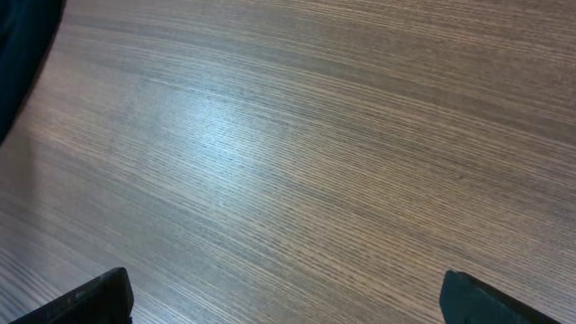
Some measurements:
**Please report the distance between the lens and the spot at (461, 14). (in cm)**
25.5 cm

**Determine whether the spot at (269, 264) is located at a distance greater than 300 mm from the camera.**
no

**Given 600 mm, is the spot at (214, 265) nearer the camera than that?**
yes

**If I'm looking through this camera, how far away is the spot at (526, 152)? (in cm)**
22.1 cm

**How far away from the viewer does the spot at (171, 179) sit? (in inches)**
11.7 in

